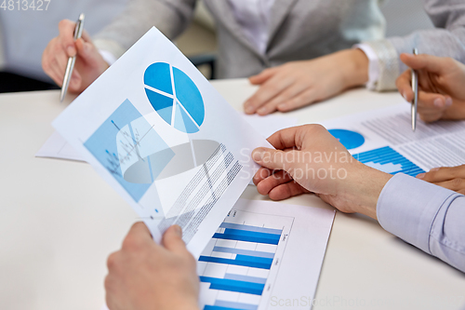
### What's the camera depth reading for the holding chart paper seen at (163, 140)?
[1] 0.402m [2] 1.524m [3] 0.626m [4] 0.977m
3

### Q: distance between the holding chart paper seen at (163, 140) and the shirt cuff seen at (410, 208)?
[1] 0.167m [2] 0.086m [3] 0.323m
3

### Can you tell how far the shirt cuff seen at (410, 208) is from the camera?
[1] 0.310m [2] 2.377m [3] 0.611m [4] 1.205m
3

